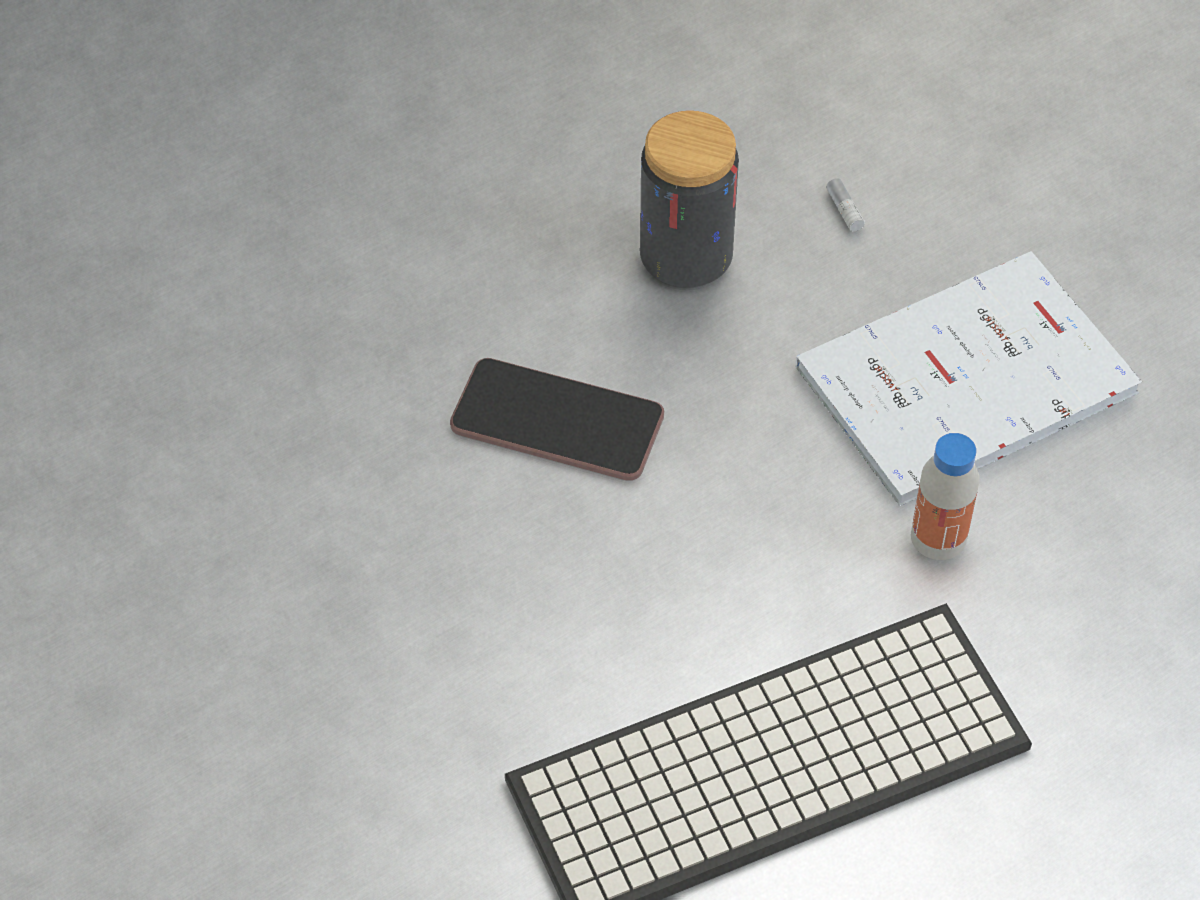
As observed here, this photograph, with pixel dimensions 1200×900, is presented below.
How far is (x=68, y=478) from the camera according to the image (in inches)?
75.54

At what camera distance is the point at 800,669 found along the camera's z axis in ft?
5.89

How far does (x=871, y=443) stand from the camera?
1.92 metres

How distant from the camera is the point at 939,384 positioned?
195.0 cm

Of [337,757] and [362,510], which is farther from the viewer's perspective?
[362,510]

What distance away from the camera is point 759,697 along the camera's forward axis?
1782 millimetres

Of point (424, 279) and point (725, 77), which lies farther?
point (725, 77)

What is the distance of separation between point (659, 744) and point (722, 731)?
0.05 meters

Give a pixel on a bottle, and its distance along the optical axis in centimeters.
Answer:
[946,498], 180.5 centimeters

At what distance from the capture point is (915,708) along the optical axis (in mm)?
1780

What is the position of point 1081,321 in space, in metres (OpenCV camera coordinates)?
(0.391, -0.104, 1.986)

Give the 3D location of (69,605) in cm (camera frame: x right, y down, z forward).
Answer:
(-40.1, 11.8, 185.0)

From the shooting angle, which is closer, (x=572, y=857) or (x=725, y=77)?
(x=572, y=857)

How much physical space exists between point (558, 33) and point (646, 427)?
1.478 ft

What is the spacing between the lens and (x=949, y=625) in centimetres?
182.1

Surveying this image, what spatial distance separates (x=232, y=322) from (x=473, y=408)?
8.75 inches

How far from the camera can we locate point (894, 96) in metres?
2.15

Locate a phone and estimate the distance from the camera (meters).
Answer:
(557, 418), 1.940 meters

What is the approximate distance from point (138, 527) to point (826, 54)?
29.67 inches
